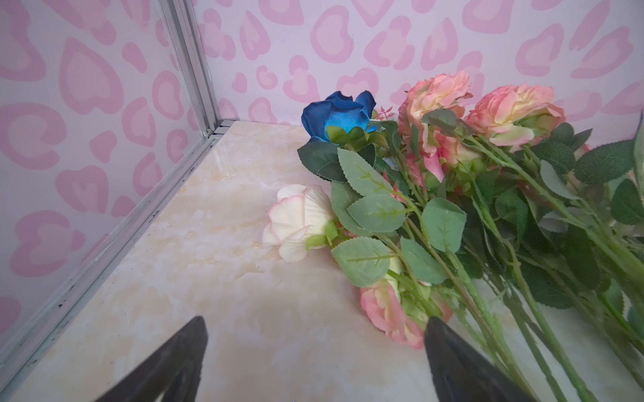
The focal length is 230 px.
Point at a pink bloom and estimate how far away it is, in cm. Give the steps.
Location: (515, 115)
Opposite edges: (503, 86), (525, 143)
Apparent span = sqrt((525 - 503)^2 + (143 - 86)^2) = 61 px
Actual span ≈ 6.0 cm
Distance = focal length * actual span / apparent span = 230 * 6.0 / 61 = 22.6 cm
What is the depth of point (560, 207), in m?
0.18
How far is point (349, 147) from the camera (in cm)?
21.3
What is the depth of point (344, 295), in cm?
20.4
